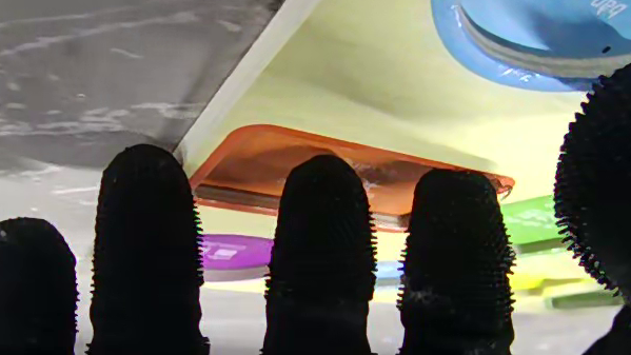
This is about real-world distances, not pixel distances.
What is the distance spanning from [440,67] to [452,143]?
0.027 meters

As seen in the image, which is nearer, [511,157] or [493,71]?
[493,71]

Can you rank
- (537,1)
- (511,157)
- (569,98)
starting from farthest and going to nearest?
(511,157)
(569,98)
(537,1)

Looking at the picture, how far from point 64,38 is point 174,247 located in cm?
3.7

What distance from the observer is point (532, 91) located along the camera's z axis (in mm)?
98

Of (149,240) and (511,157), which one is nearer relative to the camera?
(149,240)

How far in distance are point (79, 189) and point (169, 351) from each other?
0.049m

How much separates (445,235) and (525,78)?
0.106 feet

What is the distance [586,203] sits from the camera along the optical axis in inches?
2.91

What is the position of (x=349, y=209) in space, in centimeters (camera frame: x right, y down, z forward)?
(0.6, 0.6, 10.4)

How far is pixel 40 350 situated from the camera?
0.325 feet

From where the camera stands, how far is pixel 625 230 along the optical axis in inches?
2.72

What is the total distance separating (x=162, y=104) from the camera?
93 mm

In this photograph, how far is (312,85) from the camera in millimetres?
90

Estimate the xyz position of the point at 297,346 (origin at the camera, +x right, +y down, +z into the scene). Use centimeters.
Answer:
(-0.3, 2.9, 9.8)

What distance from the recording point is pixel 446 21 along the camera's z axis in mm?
79

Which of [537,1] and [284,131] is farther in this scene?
[284,131]

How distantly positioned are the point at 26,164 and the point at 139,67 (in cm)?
4.4

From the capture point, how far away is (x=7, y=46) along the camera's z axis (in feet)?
0.254

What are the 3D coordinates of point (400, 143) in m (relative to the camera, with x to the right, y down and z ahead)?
(0.016, -0.006, 0.112)

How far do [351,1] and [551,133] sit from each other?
0.059 m

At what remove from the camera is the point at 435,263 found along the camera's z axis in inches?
4.31

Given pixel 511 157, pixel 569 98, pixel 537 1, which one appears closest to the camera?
pixel 537 1
